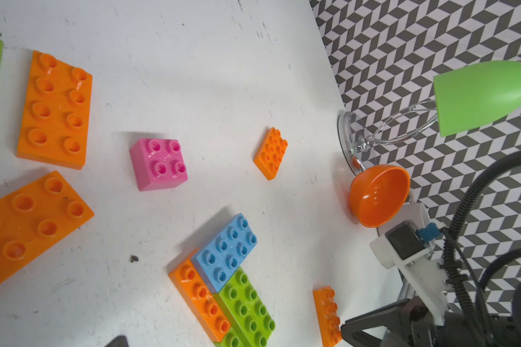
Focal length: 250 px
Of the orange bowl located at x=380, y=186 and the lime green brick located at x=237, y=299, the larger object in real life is the orange bowl.
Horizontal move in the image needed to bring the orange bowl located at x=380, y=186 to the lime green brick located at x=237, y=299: left.
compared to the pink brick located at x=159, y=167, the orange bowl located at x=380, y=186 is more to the right in this shot.
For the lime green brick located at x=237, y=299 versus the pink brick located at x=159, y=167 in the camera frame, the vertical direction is down.
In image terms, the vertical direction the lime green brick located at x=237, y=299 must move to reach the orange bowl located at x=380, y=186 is up.
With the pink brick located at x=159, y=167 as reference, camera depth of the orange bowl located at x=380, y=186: farther.
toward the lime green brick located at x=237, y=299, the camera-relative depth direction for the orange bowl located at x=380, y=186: closer
